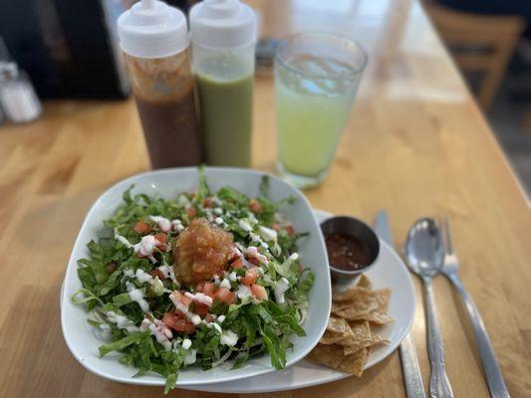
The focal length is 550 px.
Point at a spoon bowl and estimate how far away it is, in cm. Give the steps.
Position in the image: (424, 248)
Endpoints: (423, 218), (425, 277)
Span in pixels = √((425 − 423)² + (277 − 218)²) = 59 px
Physical span ≈ 5.3 cm
Distance = focal length × physical span ÷ span in pixels = 550 × 5.3 ÷ 59 = 49.4 cm
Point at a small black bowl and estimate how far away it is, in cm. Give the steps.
Position in the image: (356, 233)
Endpoints: (348, 216), (356, 281)
Span in pixels = √((356 − 348)² + (281 − 216)²) = 65 px
Physical span ≈ 5.5 cm
Distance = focal length × physical span ÷ span in pixels = 550 × 5.5 ÷ 65 = 46.5 cm
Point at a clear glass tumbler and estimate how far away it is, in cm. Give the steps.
Position in the image: (313, 100)
Endpoints: (297, 186), (327, 33)
Span in pixels = √((327 − 297)² + (186 − 33)²) = 156 px
Physical span ≈ 14.7 cm
Distance = focal length × physical span ÷ span in pixels = 550 × 14.7 ÷ 156 = 51.8 cm
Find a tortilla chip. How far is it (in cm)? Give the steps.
Position in the image: (338, 358)
Endpoints: (309, 353), (363, 364)
Span in pixels = √((363 − 309)² + (364 − 353)²) = 55 px
Physical span ≈ 4.0 cm
Distance = focal length × physical span ÷ span in pixels = 550 × 4.0 ÷ 55 = 40.0 cm
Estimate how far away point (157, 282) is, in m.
0.405
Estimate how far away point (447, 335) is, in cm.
44.8
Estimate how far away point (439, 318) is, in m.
0.459
